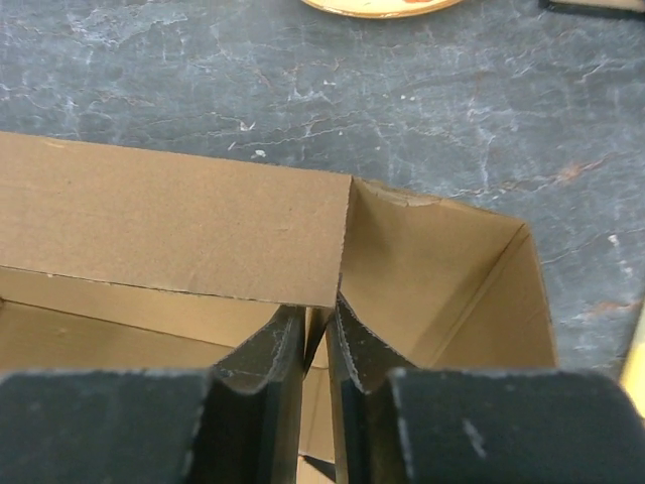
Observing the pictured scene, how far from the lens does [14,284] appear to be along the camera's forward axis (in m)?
0.278

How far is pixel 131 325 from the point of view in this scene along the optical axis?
0.288m

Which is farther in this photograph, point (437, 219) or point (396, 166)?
point (396, 166)

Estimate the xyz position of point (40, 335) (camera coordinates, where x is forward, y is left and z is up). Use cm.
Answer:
(28.6, 20.5, -6.7)

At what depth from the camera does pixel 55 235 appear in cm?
11.5

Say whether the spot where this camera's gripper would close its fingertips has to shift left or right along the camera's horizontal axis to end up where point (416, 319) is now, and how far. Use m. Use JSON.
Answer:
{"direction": "right", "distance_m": 0.049}

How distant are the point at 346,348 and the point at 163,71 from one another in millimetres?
302

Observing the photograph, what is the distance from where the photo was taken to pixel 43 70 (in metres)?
0.317

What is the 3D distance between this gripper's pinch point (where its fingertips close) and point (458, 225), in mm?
61

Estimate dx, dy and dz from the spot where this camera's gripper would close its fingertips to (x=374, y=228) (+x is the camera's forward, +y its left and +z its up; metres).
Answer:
(0.010, -0.023, 0.027)

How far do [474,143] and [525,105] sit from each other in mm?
49

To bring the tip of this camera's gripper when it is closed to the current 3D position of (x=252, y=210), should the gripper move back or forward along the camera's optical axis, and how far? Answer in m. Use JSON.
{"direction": "back", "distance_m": 0.022}

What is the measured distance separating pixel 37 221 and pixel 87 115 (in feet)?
0.781

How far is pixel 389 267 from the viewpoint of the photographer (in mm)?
172

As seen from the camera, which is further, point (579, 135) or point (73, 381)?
point (579, 135)

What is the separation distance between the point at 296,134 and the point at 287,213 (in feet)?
0.619

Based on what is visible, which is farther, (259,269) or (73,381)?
(259,269)

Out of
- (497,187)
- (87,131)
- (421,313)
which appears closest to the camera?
(421,313)

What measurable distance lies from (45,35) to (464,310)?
380 mm

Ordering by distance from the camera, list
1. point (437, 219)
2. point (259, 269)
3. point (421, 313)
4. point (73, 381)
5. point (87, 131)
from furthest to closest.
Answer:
point (87, 131), point (421, 313), point (437, 219), point (259, 269), point (73, 381)

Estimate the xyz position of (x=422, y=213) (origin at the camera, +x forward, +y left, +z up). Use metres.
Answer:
(0.150, -0.039, 0.011)

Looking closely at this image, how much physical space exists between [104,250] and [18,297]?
0.799 ft

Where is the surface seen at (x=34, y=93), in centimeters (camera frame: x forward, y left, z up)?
(31.6, 23.1, 12.1)

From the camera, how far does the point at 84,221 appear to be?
11.9 centimetres

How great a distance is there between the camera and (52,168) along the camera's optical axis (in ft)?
0.436

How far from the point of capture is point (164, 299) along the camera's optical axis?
26.9cm

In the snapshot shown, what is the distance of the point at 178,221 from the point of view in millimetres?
121
